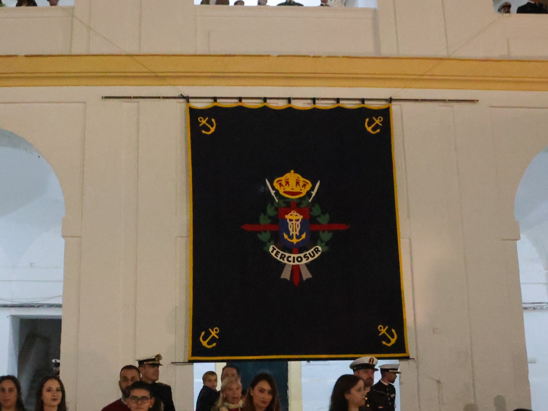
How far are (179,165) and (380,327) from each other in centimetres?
257

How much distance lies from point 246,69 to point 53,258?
5.24 m

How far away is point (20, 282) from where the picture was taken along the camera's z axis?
1080cm

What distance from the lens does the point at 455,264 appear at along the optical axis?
734cm

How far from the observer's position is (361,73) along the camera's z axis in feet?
25.3

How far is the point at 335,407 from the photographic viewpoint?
15.9ft

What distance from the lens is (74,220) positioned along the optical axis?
271 inches

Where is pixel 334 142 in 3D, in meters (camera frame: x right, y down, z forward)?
(0.59, -0.63, 7.51)

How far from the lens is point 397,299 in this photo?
7.11 m

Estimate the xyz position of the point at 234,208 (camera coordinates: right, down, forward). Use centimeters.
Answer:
(-41, 4, 715)

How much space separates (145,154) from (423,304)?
3.16m

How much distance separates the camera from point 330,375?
11.3 meters

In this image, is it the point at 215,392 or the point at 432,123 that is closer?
the point at 215,392

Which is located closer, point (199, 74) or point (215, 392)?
point (215, 392)

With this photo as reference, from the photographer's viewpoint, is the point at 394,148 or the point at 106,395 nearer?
the point at 106,395

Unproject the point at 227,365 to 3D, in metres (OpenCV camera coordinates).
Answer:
(-0.42, 1.46, 6.33)

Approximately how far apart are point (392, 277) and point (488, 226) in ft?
3.73

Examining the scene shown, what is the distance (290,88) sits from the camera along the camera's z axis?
7640 millimetres

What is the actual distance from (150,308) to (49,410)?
2547mm

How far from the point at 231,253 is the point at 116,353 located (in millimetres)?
1513

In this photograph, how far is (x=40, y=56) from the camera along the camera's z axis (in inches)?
284
